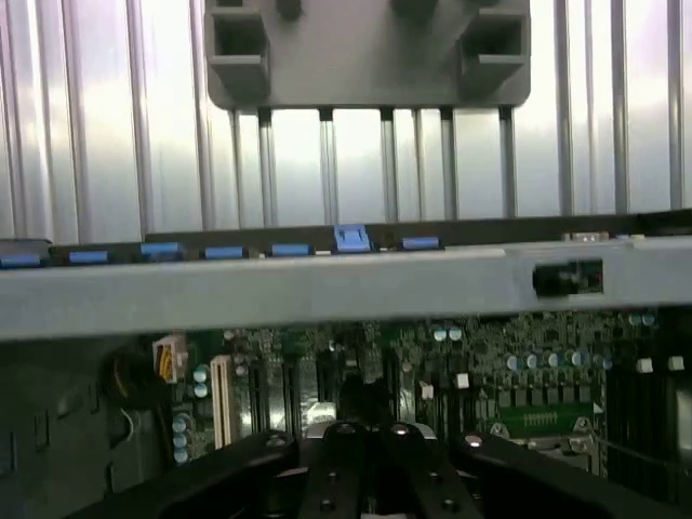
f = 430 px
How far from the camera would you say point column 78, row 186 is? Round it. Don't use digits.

Twenty-seven centimetres.

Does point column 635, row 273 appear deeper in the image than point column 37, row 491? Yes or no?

No.

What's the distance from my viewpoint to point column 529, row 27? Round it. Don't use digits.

Twenty-four centimetres.

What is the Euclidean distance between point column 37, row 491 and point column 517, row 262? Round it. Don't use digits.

Eighteen centimetres.

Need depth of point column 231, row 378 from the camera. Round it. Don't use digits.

Twenty-five centimetres.

